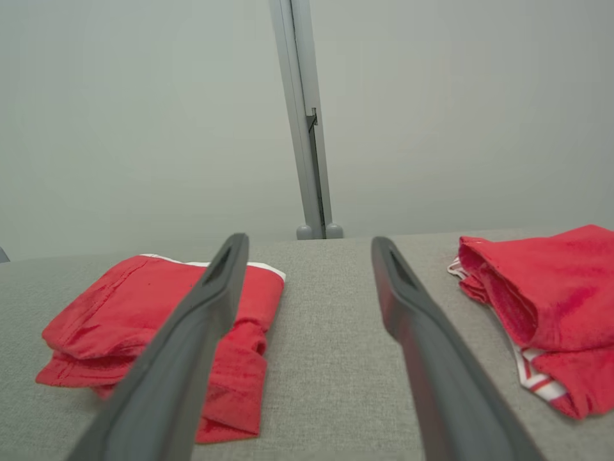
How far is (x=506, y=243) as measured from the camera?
0.288m

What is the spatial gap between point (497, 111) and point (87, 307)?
0.665 meters

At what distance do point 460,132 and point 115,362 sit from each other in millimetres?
624

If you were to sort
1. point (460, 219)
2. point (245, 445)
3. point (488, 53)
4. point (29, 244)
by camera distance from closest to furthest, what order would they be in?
point (245, 445)
point (488, 53)
point (460, 219)
point (29, 244)

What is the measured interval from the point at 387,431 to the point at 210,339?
0.163m

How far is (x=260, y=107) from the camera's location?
2.035 feet

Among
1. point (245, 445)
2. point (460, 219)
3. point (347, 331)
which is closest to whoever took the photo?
point (245, 445)

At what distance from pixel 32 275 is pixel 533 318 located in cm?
61.4

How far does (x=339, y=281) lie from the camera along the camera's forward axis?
32.5 centimetres

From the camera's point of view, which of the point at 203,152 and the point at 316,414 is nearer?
the point at 316,414

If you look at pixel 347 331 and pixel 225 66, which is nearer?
pixel 347 331

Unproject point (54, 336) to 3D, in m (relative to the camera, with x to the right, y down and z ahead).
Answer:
(-0.172, 0.072, 0.211)

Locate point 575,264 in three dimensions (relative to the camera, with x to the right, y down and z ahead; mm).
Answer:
(226, 29, 251)

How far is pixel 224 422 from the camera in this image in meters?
0.190

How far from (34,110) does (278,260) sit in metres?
0.736

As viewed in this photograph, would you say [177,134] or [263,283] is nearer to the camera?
[263,283]

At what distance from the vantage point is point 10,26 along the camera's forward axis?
61.8 centimetres

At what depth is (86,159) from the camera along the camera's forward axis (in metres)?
0.738

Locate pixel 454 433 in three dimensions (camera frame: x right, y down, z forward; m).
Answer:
(0.025, 0.035, 0.052)

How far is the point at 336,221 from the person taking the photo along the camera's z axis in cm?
71.3

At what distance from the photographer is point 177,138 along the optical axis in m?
0.678

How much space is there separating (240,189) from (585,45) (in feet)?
2.258

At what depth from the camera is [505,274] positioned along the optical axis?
23.5 centimetres
